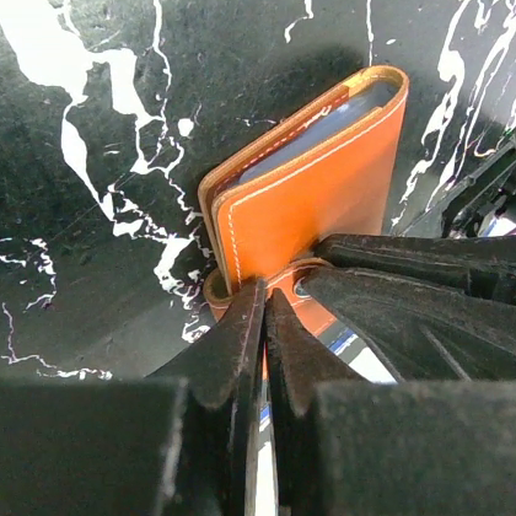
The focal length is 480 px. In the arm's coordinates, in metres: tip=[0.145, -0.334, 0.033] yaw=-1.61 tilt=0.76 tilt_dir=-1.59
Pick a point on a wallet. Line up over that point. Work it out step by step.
Wallet: pixel (311, 181)
Going straight down, the gripper lands at: (227, 257)
Offset right in the picture: about 0.019 m
Offset up in the picture: about 0.033 m
Picture right, in the arm's axes = (cos(yaw), sin(yaw)) = (cos(-1.61), sin(-1.61)) = (-0.039, -0.999)
Picture up, in the arm's axes = (-sin(yaw), cos(yaw)) = (0.999, -0.039)
Move = offset right * picture right + offset up * picture up = 0.019 * (-0.039, -0.999) + 0.033 * (0.999, -0.039) = (0.032, -0.020) m
Target = tip + move = (0.145, -0.334) + (0.032, -0.020) = (0.177, -0.354) m
Length of the move = sqrt(0.032^2 + (-0.020)^2) = 0.038 m
Lined up already (within 0.02 m)? 0.038 >= 0.02, so no
